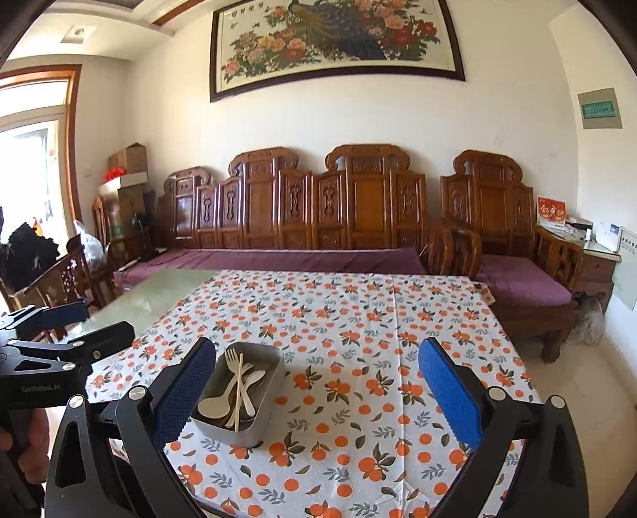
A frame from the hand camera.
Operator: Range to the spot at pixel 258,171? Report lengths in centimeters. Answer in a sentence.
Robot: Seen from the camera, the spot at pixel 258,171 lies at a depth of 159.9 cm.
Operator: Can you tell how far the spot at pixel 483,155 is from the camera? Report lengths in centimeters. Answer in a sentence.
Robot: Looking through the camera, the spot at pixel 483,155 is about 122.6 cm away.
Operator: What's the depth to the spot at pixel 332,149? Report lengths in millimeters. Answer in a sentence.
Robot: Along the camera's viewing axis, the spot at pixel 332,149 is 1462 mm out.
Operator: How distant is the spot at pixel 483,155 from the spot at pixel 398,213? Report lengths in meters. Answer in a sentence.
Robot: The distance separating the spot at pixel 398,213 and the spot at pixel 483,155 is roughly 0.706 m.
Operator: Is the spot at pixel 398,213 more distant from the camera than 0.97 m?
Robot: yes
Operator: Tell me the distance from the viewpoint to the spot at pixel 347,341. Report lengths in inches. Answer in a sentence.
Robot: The spot at pixel 347,341 is at a depth of 21.6 in.
